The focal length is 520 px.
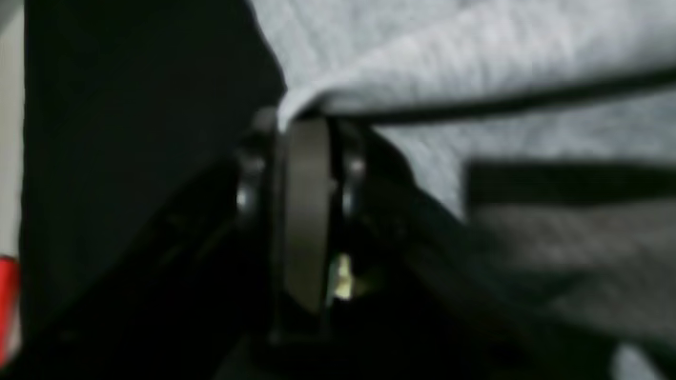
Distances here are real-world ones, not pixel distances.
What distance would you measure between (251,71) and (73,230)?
0.597ft

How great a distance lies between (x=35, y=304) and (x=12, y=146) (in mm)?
166

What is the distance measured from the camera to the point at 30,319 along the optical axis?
0.348m

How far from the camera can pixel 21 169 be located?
1.353 feet

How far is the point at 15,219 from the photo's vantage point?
1.311 feet

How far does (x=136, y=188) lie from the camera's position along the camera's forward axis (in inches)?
11.70

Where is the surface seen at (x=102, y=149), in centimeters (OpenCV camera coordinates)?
(-15.7, -2.7, 33.2)

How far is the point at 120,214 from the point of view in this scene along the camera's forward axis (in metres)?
0.303

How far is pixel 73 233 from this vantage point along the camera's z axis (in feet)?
1.101

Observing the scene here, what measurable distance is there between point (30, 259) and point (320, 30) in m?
0.286

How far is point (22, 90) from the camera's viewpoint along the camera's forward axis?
0.450 m

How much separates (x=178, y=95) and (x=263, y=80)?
2.76 inches

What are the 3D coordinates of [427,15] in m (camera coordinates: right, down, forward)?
(0.032, -0.064, 0.192)

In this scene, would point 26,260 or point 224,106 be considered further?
point 26,260

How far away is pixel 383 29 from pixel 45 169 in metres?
0.305

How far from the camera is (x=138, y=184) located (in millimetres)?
296

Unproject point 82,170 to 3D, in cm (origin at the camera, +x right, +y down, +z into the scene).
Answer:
(-17.7, -1.4, 34.5)

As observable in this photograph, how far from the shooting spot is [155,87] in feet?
0.994

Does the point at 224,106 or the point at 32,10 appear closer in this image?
the point at 224,106

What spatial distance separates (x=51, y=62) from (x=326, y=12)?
1.010 feet

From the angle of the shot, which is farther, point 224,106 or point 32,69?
point 32,69
